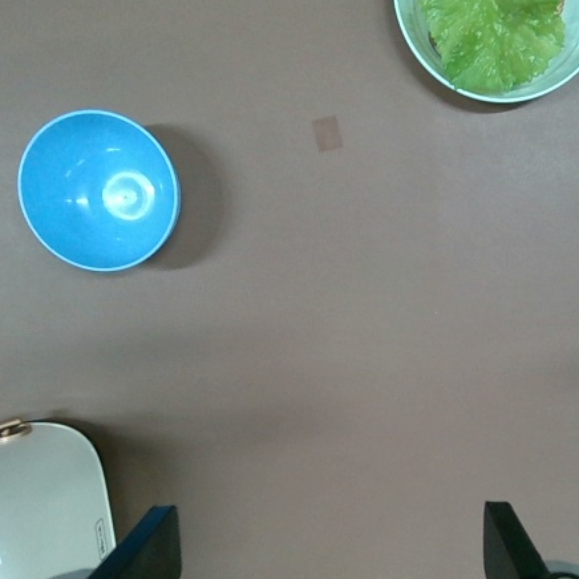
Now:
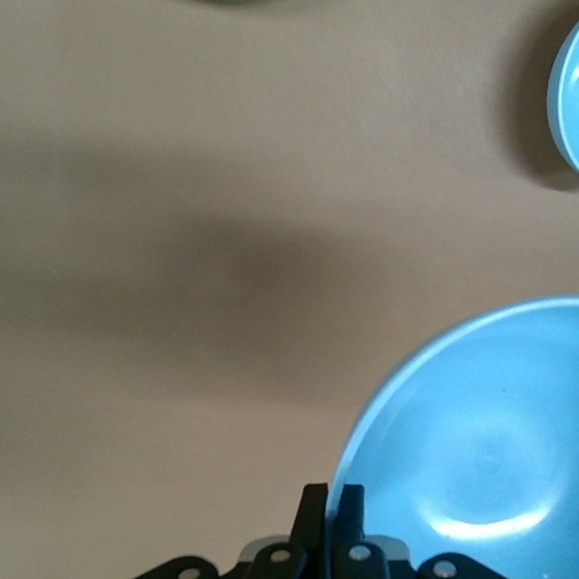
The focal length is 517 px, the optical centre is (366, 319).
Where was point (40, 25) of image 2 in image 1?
[414, 156]
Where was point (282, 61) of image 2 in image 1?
[561, 129]
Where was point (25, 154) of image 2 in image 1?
[412, 238]
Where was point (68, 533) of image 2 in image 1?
[462, 525]
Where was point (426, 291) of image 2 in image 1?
out of view
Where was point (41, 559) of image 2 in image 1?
[445, 552]
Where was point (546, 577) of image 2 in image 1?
out of view
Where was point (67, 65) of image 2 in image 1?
[431, 175]
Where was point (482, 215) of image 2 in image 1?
out of view
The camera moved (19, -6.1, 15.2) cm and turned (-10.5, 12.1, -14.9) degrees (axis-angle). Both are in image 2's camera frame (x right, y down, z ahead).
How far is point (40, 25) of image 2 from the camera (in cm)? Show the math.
In image 1: (414, 156)
Lens distortion: small
Without the rotation = (414, 156) rotated by (10.5, -12.1, 14.9) degrees = (361, 52)
Parallax in x = 361 − 40 = 321 px
Pixels from centre = 361 − 366 = -5 px
Depth = (focal length × move right − pixels from centre × move ahead) ÷ parallax = (517 × 19 − (-5) × 15.2) ÷ 321 = (9823 − (-76)) ÷ 321 = 9899 ÷ 321 = 30.8 cm
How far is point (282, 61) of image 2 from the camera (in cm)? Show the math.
In image 1: (561, 129)
Lens distortion: small
Without the rotation = (561, 129) rotated by (10.5, -12.1, 14.9) degrees = (509, 76)
Parallax in x = 509 − 282 = 227 px
Pixels from centre = 509 − 366 = 143 px
Depth = (focal length × move right − pixels from centre × move ahead) ÷ parallax = (517 × 19 − 143 × 15.2) ÷ 227 = (9823 − 2173.6) ÷ 227 = 7649.4 ÷ 227 = 33.7 cm
